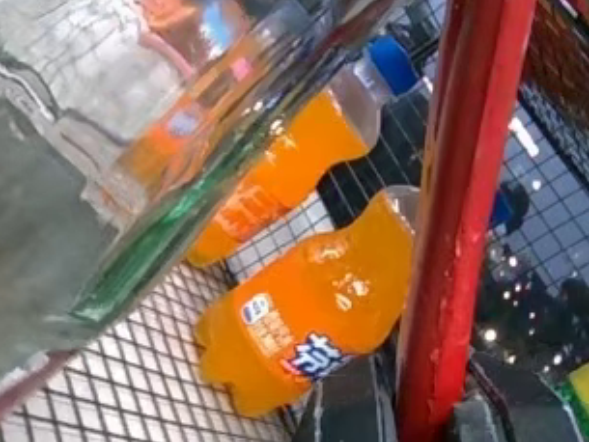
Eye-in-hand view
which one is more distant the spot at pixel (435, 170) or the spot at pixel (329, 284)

The spot at pixel (329, 284).

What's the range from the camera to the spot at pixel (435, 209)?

The depth is 7.3 centimeters.

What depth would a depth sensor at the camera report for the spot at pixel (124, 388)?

I'd say 27.4 centimeters.

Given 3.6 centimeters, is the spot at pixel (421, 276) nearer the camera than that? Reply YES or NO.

NO

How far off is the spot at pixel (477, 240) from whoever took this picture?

About 7.3 centimeters from the camera.

